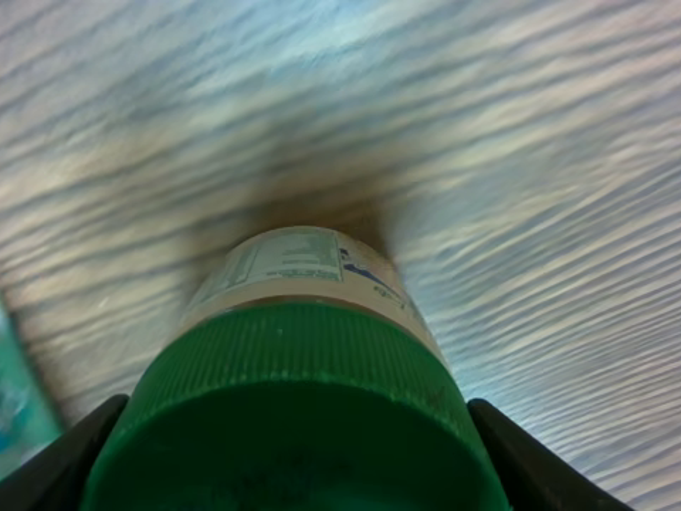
**Question:** please estimate depth for the spot at [409, 412]
Report lengths in m. Digits only.
**Answer:** 0.062

**Question:** The spot at [529, 393] from the spot at [409, 412], distance (m)? Digits only.
**Answer:** 0.115

**Question:** Distance of the spot at [529, 393] from the lens (m)? Digits only.
**Answer:** 0.160

**Question:** Give me the depth of the spot at [20, 484]. Report lengths in m. Digits only.
**Answer:** 0.059

**Question:** Give me the range from the camera to the spot at [529, 182]. Report lengths in m. Digits only.
**Answer:** 0.141

**Question:** What depth would a depth sensor at the camera report for the spot at [12, 163] (m)? Digits only.
**Answer:** 0.129

**Question:** depth of the spot at [206, 132]
Report lengths in m. Digits only.
**Answer:** 0.131

**Question:** What's the z-distance of the spot at [480, 253] from the camera (m)? Digits only.
**Answer:** 0.145

